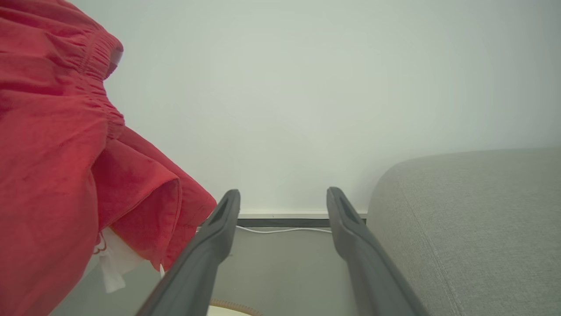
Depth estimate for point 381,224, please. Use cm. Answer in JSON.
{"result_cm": 40.3}

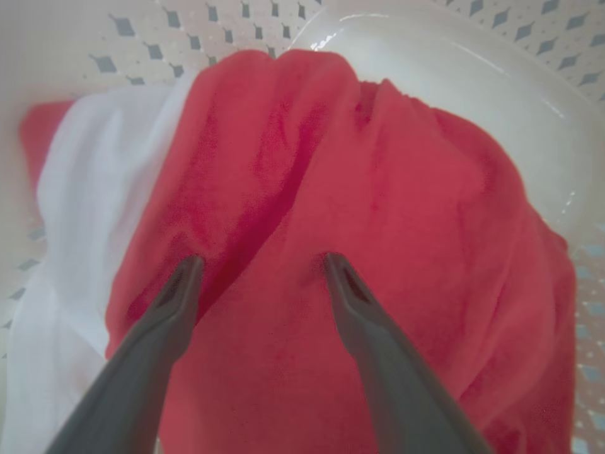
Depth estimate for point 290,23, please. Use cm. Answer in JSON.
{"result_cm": 16.3}

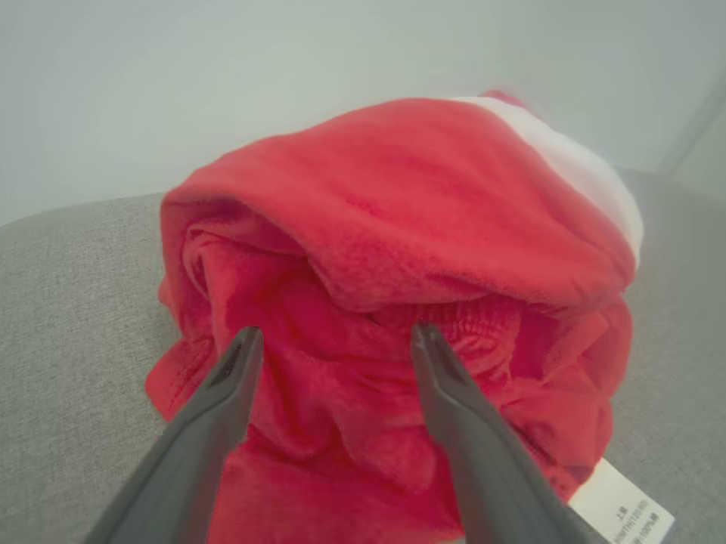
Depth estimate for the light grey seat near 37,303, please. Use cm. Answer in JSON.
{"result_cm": 16.1}

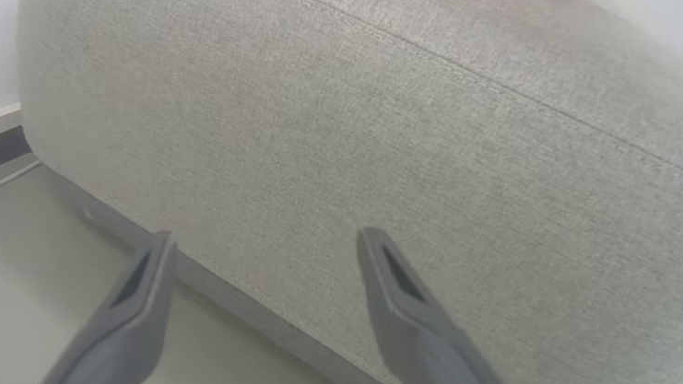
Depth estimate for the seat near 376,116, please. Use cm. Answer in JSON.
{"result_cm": 24.8}

